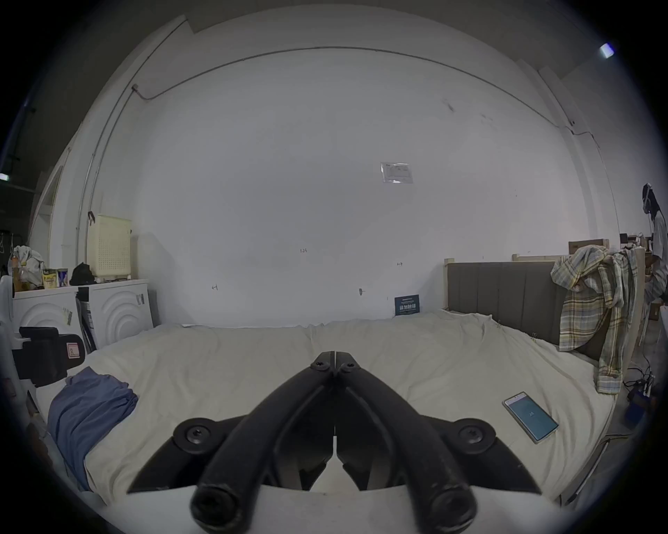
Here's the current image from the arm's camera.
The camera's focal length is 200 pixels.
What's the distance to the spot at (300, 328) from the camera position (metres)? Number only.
1.06
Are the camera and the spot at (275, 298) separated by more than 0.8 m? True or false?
true
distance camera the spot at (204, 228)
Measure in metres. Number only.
1.20
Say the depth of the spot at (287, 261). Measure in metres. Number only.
1.22
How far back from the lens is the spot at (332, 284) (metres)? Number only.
1.22
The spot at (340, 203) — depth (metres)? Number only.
1.23
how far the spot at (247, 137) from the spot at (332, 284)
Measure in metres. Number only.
1.27
